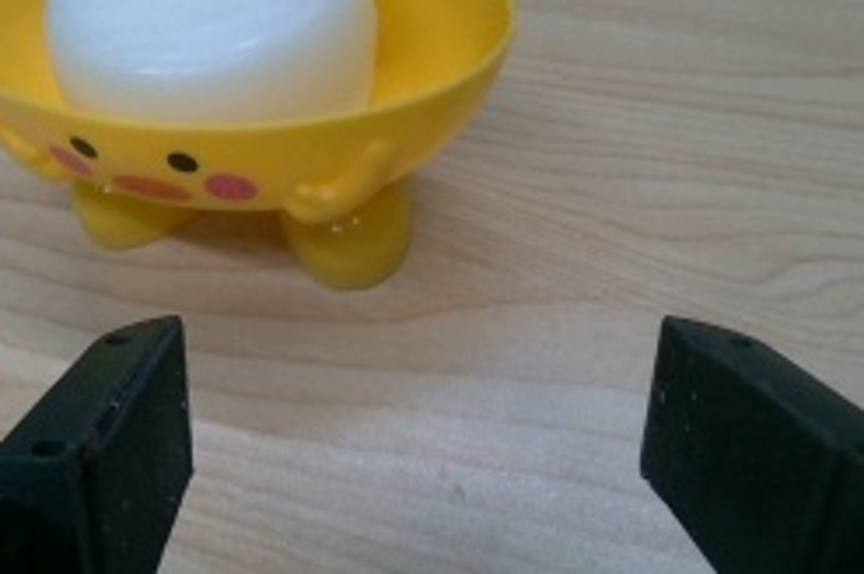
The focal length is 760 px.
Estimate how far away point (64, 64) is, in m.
0.145
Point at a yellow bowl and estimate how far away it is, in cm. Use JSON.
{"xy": [316, 169], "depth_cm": 13.9}
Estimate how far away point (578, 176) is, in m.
0.190
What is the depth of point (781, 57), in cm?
20.5
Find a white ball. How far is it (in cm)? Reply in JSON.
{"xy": [211, 15], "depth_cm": 13.8}
